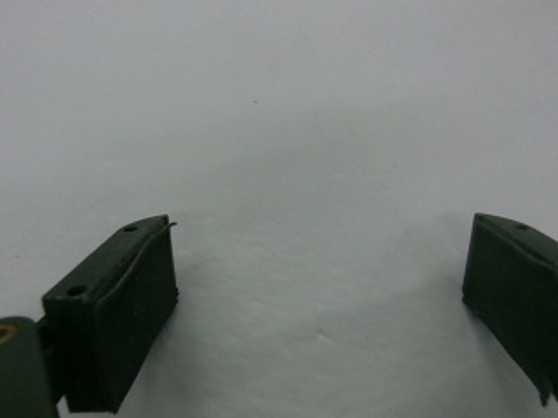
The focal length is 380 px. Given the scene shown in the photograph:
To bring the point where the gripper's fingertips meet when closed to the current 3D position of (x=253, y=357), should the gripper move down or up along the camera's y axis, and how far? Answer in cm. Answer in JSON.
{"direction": "down", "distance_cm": 2.9}

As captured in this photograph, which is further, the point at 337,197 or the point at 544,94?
the point at 544,94

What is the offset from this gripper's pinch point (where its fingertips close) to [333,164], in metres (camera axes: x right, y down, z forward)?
(0.004, -0.022, 0.008)

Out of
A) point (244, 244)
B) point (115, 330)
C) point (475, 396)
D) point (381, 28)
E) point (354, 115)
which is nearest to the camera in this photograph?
point (115, 330)

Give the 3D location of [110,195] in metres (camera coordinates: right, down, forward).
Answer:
(-0.051, -0.004, 0.117)

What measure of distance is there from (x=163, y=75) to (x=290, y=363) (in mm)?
111

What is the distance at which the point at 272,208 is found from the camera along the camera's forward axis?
0.373 ft

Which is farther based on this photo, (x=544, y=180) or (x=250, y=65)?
(x=250, y=65)

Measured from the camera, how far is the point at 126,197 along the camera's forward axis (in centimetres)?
11.7

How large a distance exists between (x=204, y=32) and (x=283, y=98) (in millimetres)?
49

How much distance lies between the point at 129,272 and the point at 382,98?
105mm

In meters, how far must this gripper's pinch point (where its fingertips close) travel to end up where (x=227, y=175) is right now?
0.04

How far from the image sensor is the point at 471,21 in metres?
0.16

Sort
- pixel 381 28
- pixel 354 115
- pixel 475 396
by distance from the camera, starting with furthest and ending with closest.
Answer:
pixel 381 28, pixel 354 115, pixel 475 396

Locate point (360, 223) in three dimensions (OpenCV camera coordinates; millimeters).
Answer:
(24, 4, 111)

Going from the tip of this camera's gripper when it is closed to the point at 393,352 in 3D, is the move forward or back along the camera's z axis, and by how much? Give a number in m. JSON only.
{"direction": "back", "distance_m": 0.020}

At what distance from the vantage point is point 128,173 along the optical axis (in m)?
0.12

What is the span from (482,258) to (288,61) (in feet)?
0.33

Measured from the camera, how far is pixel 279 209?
0.372ft

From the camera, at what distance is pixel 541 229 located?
10.9 cm

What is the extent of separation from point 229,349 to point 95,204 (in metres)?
0.06

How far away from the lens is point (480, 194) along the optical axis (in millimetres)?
115

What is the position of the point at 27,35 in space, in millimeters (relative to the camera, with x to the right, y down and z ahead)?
(-102, -70, 156)

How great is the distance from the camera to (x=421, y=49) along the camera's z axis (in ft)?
0.49

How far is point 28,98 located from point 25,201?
0.148 ft

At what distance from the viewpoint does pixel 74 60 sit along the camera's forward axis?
148mm
